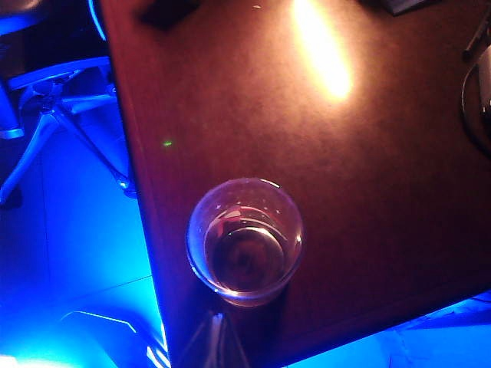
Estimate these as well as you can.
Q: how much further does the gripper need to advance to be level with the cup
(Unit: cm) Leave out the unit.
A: 17.4
